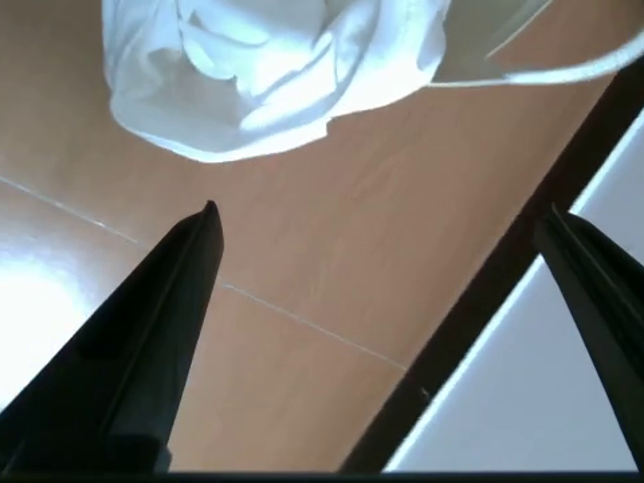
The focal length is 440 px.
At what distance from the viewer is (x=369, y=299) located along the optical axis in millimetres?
740

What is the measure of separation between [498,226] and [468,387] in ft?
0.97

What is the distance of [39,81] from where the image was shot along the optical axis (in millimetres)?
488

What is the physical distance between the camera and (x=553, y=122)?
71.4 cm

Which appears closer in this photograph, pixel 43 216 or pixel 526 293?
pixel 43 216

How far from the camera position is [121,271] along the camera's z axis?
1.927 ft

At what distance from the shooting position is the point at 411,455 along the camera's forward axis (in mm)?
817

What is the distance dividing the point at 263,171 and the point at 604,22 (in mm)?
591

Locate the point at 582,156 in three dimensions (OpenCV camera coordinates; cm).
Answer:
(45.8, -14.9, 73.2)

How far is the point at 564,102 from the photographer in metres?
0.70

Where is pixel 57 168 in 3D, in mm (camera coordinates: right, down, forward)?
(-306, -85, 523)

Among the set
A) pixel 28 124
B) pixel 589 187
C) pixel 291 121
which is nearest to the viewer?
pixel 291 121

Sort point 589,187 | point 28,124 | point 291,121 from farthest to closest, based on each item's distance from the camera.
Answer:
point 589,187 → point 28,124 → point 291,121

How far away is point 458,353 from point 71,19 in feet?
2.51

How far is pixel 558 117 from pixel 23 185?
0.78 metres

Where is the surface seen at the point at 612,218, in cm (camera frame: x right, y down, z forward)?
(46.0, -3.7, 65.6)

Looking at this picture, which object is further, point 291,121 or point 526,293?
point 526,293

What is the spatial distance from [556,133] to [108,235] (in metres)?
0.72

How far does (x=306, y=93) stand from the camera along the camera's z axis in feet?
0.81

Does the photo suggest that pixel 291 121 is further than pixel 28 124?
No

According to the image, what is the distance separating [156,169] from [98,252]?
5.10 inches

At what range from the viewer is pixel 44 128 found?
1.656ft

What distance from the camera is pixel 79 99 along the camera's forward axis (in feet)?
1.66
